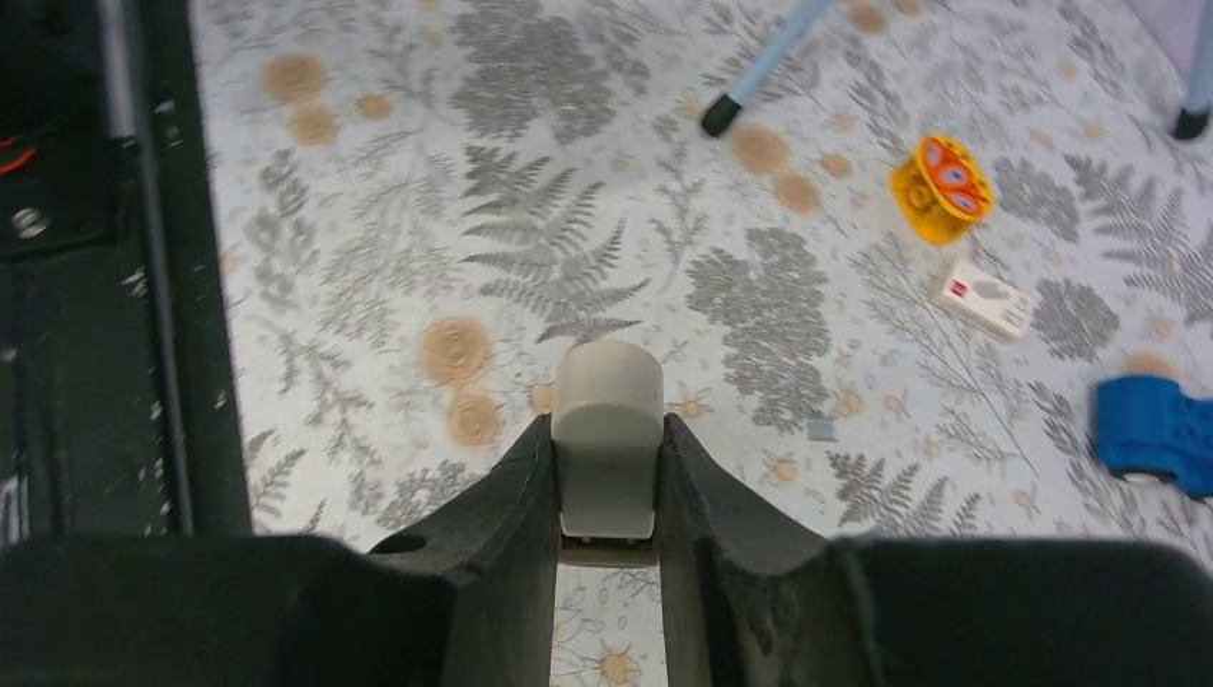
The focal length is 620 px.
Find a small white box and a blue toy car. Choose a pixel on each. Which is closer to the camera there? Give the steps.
Small white box: at (974, 294), depth ≈ 37.3 cm
Blue toy car: at (1152, 422), depth ≈ 33.6 cm
Comparison: 33.6 < 37.3
Closer: blue toy car
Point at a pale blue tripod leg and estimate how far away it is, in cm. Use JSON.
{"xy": [721, 113], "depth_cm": 39.4}
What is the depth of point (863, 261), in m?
0.39
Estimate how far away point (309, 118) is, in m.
0.38
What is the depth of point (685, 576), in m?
0.08
